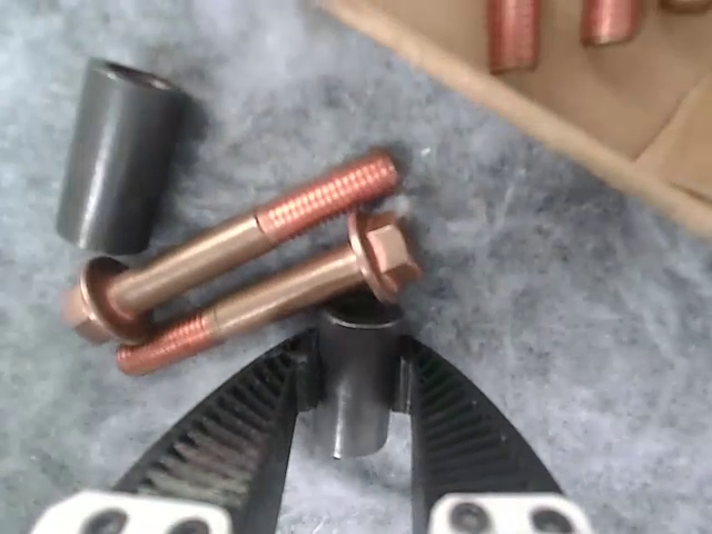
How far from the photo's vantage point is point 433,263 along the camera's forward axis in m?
0.114

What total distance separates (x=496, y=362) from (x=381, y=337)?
0.032 metres

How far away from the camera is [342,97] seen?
10.4 cm

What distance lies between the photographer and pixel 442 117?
0.342ft

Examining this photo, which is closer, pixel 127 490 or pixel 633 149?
pixel 127 490

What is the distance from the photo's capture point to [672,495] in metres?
0.132

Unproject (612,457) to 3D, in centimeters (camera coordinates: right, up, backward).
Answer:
(6.2, -4.8, -12.8)

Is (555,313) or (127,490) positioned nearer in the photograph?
(127,490)

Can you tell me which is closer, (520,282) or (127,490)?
(127,490)

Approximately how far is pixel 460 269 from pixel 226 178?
0.056 meters

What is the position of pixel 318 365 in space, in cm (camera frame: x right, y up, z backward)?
(-1.1, -2.2, -11.3)

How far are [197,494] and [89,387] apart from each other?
0.215ft

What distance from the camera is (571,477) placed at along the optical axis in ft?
0.430

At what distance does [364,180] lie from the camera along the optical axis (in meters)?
0.102

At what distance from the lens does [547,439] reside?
12.7 centimetres

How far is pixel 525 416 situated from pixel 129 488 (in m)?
0.090

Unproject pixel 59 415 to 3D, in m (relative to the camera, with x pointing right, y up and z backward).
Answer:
(-0.080, -0.038, -0.130)

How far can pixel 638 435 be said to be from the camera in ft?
0.412

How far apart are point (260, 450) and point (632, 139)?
9.5 centimetres

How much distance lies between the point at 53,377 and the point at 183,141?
7.0 centimetres

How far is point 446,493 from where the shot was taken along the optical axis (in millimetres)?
81
